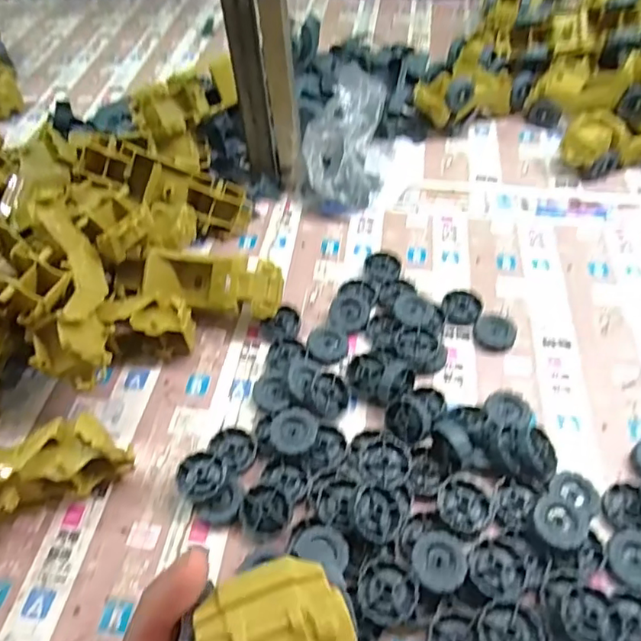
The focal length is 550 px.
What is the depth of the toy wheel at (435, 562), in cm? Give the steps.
Endpoints: (439, 530), (439, 593)
Physical size ≈ 4.4 cm
Size in pixels = 593 - 530 = 63 px
Distance from the camera = focal length · physical size / size in pixels = 550 · 4.4 / 63 = 38.4 cm
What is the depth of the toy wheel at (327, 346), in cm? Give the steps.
Endpoints: (306, 345), (348, 345)
Physical size ≈ 3.9 cm
Size in pixels = 348 - 306 = 42 px
Distance from the camera = focal length · physical size / size in pixels = 550 · 3.9 / 42 = 51.1 cm
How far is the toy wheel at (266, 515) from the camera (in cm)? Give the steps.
Endpoints: (264, 484), (264, 539)
Physical size ≈ 4.1 cm
Size in pixels = 539 - 484 = 55 px
Distance from the camera = focal length · physical size / size in pixels = 550 · 4.1 / 55 = 41.0 cm
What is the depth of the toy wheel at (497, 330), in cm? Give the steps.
Endpoints: (472, 332), (517, 332)
Physical size ≈ 4.1 cm
Size in pixels = 517 - 472 = 45 px
Distance from the camera = focal length · physical size / size in pixels = 550 · 4.1 / 45 = 50.1 cm
